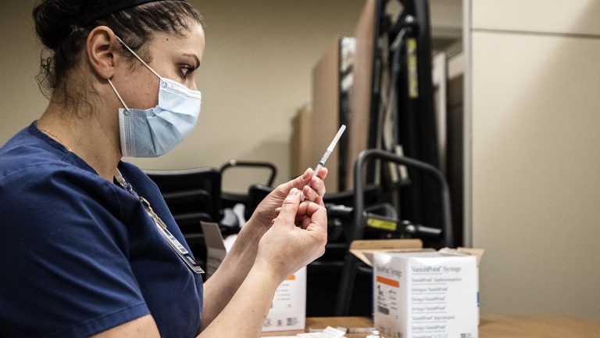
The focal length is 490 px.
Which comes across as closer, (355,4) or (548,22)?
(548,22)

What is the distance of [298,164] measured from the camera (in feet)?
12.6

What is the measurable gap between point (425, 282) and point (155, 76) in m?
0.66

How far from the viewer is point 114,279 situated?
0.62 m

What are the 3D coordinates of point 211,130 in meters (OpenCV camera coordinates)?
(-0.68, -0.30, 3.76)

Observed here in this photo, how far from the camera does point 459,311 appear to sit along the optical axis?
103 cm

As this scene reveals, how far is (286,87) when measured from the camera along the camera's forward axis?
388 centimetres

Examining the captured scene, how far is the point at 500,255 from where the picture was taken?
1537 millimetres

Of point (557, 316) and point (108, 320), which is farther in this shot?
point (557, 316)

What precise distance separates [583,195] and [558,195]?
0.09 m

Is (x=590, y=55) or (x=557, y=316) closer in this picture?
(x=557, y=316)

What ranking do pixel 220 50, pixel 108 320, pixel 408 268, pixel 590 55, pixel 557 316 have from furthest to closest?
pixel 220 50 → pixel 590 55 → pixel 557 316 → pixel 408 268 → pixel 108 320

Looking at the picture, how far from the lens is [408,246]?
1.28 metres

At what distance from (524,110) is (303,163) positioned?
2.25 m

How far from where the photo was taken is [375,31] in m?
2.19

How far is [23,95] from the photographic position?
10.7ft

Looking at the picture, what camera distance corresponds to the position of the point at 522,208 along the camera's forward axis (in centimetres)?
156

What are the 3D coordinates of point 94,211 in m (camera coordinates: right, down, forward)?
(-0.28, 0.06, 0.66)

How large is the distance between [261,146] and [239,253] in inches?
111

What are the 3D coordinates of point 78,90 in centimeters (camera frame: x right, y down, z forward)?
(-35, -13, 79)

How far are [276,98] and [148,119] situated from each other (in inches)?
121

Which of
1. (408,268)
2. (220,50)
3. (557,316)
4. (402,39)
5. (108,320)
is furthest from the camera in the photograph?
(220,50)

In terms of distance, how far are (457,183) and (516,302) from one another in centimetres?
60
